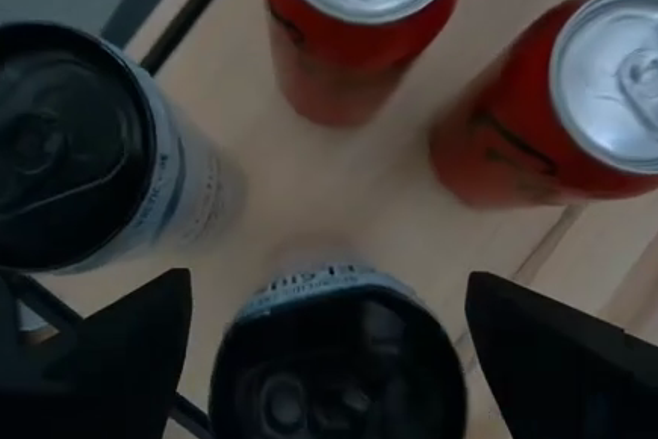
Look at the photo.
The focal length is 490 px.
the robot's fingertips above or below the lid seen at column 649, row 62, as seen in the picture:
below
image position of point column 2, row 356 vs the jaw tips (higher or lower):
lower
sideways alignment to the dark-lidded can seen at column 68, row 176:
left 59 millimetres
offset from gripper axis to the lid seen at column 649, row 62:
right 87 millimetres; up 48 millimetres
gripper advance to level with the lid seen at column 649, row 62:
45 millimetres
